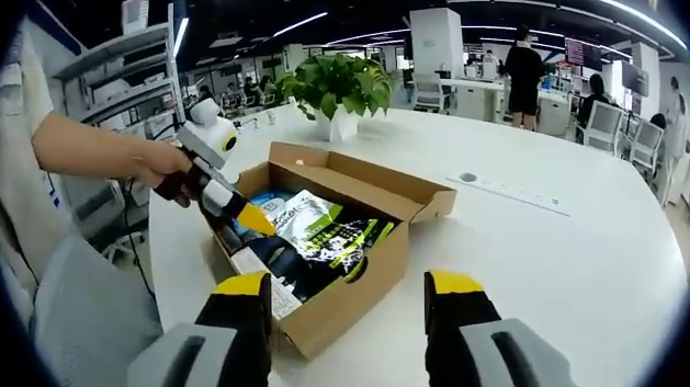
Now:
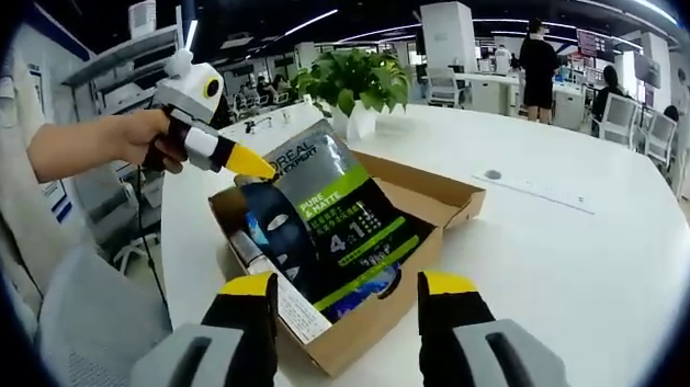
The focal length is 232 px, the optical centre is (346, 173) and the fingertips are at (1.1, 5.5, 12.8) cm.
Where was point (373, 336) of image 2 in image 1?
[346, 320]
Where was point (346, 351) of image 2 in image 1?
[319, 334]
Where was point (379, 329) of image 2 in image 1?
[350, 314]
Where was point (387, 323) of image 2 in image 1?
[359, 310]
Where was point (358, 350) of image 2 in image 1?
[331, 334]
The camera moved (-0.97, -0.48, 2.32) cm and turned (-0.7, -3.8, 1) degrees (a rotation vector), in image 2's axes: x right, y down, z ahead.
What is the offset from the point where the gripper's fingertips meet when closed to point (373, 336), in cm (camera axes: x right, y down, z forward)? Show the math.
Match in image 1: (346, 320)
Lens distortion: too large to triangulate
Depth: about 16.4 cm
Right of the camera: about 2.4 cm
Down from the camera: about 14.1 cm
From the fingertips = (right, down, depth) - fingertips = (2.4, 14.1, 16.4) - (1.1, 5.5, 12.8) = (1.3, 8.6, 3.6) cm
Between the fingers? no
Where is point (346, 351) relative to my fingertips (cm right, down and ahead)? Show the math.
Match in image 1: (319, 334)
Lens distortion: too large to triangulate
Depth: about 13.9 cm
Right of the camera: about 0.0 cm
Down from the camera: about 13.6 cm
From the fingertips = (right, down, depth) - fingertips = (0.0, 13.6, 13.9) - (1.1, 5.5, 12.8) = (-1.1, 8.1, 1.1) cm
Between the fingers? no
